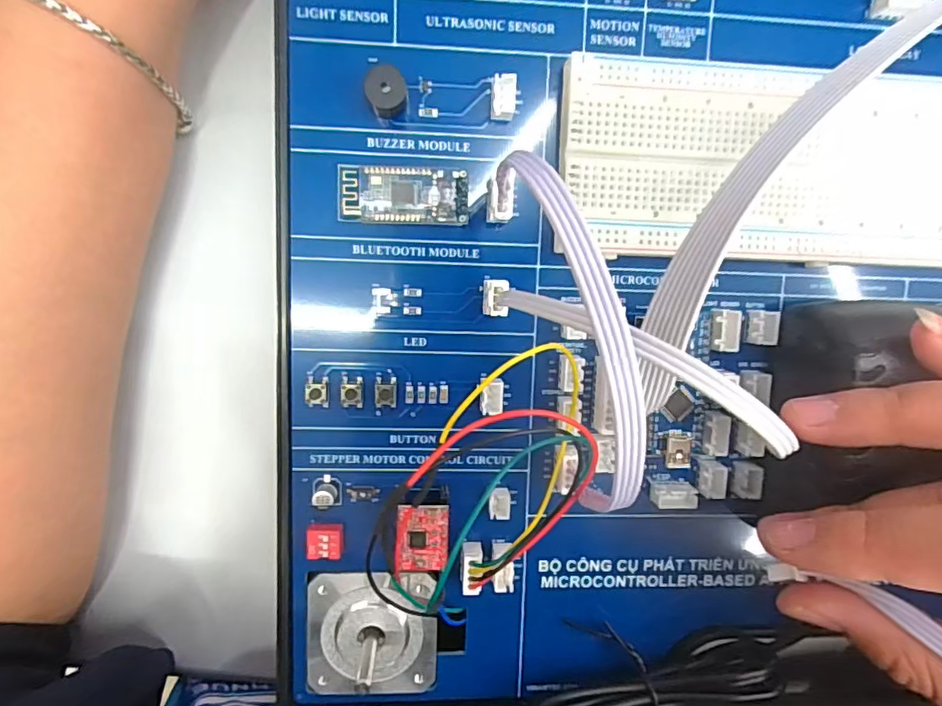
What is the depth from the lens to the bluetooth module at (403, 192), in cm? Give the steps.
Edge pixels: (337, 193), (468, 196)
Physical span parallel to the image plane ≈ 3.8 cm
Span in pixels = sqrt((468 - 337)^2 + (196 - 193)^2) = 131 px
Focal length ≈ 550 px
Distance = focal length * physical span / span in pixels = 550 * 3.8 / 131 = 16.0 cm
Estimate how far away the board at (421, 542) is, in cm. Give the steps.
Edge pixels: (421, 505), (421, 572)
Physical span parallel to the image plane ≈ 2.1 cm
Span in pixels = 572 - 505 = 67 px
Distance = focal length * physical span / span in pixels = 550 * 2.1 / 67 = 17.2 cm
